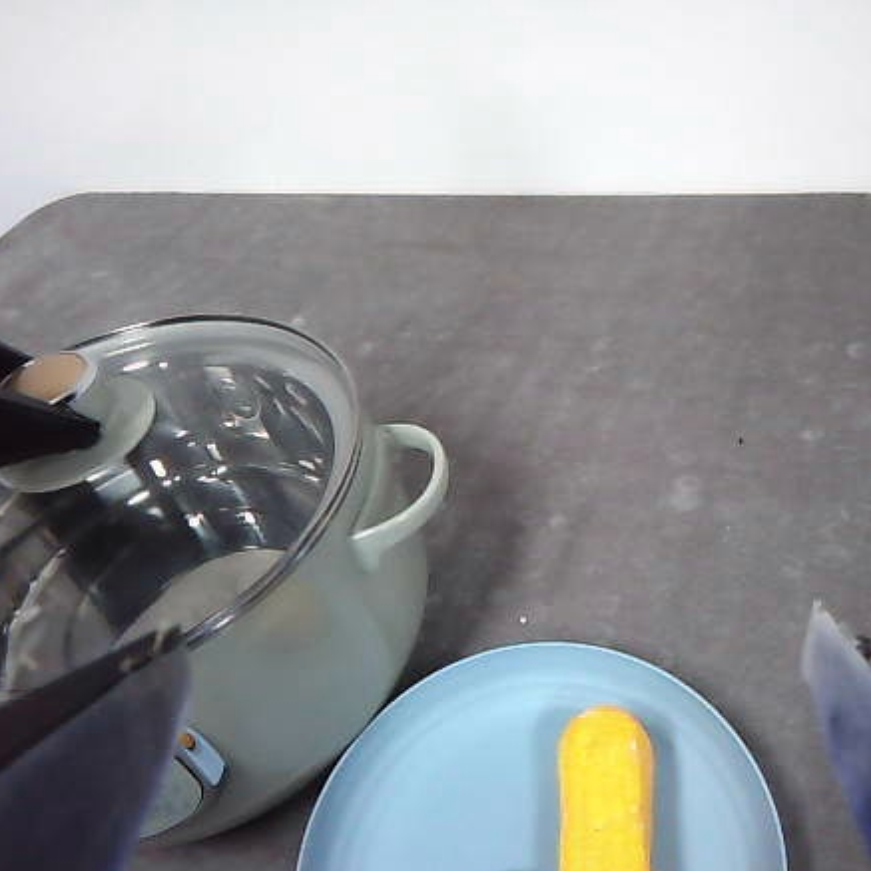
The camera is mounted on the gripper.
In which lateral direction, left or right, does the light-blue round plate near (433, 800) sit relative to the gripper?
Left
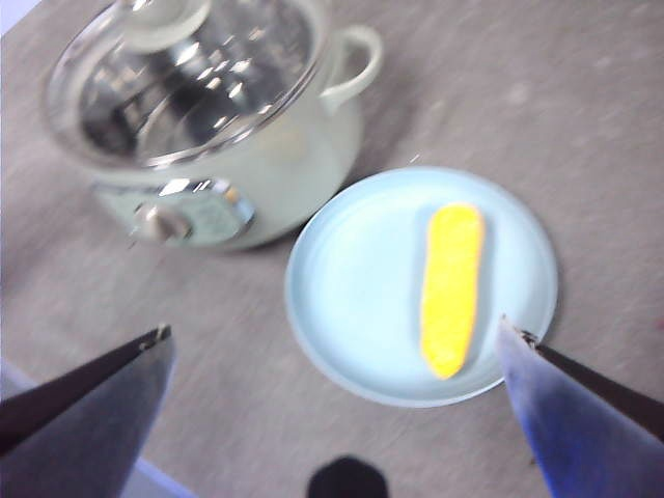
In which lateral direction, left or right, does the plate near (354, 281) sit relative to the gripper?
Right
